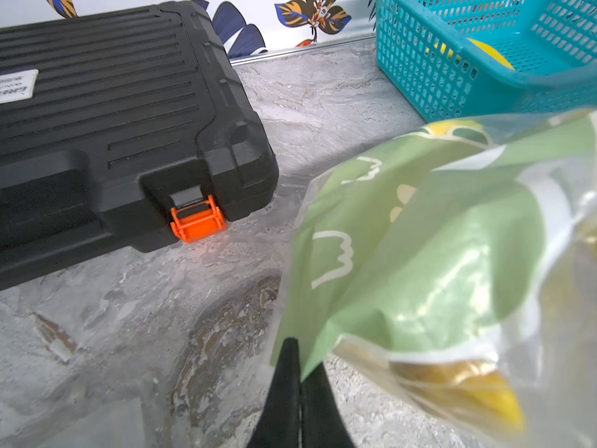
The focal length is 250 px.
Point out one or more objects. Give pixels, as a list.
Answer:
- green film (433, 240)

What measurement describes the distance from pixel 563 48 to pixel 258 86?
47.6cm

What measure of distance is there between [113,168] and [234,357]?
0.478 ft

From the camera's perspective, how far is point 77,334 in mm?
190

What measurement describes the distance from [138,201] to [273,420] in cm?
15.3

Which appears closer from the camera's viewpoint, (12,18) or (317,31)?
(12,18)

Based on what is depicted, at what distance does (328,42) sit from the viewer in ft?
1.298

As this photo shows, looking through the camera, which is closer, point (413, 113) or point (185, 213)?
point (185, 213)

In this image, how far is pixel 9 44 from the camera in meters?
0.238

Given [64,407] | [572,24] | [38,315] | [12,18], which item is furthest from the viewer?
[572,24]

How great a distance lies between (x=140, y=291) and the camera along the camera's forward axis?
0.674 ft

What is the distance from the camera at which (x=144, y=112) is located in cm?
19.3

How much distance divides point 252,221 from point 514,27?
0.547 m

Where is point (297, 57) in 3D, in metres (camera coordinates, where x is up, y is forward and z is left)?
(0.239, 0.372, 0.001)

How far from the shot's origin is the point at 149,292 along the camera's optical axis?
0.205 meters

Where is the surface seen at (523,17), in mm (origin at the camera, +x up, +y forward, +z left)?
(326, 399, -379)

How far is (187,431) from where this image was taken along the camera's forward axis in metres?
0.165

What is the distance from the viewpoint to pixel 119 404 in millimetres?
171
